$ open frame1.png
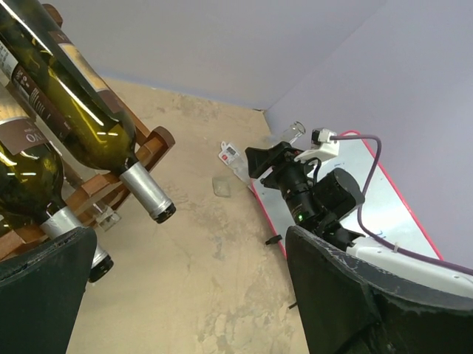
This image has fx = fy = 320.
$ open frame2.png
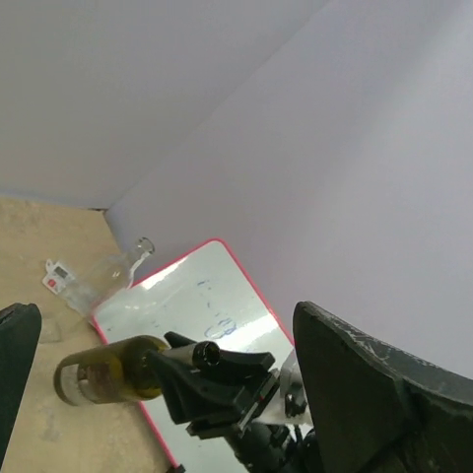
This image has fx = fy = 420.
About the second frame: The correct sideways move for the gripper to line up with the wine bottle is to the left.
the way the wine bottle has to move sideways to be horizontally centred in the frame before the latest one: right.
